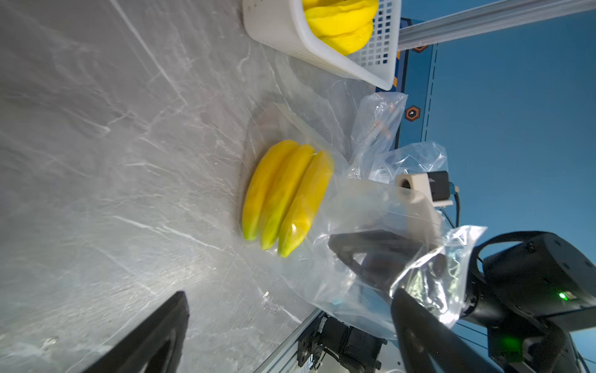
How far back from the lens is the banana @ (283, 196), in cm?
25.3 cm.
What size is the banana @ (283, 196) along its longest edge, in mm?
131 mm.
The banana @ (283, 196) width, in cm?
2.9 cm.
